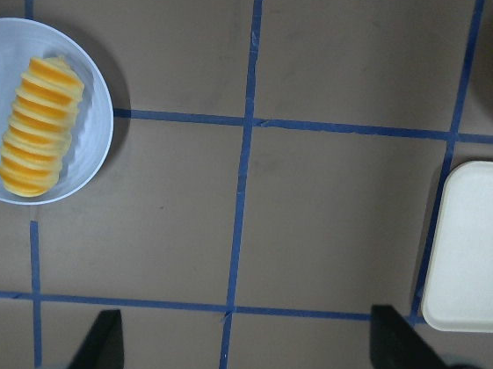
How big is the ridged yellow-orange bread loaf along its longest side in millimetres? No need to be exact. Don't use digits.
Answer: One hundred fifty-four millimetres.
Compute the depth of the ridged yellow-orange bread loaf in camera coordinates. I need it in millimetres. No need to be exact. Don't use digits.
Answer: Four hundred twenty-five millimetres.
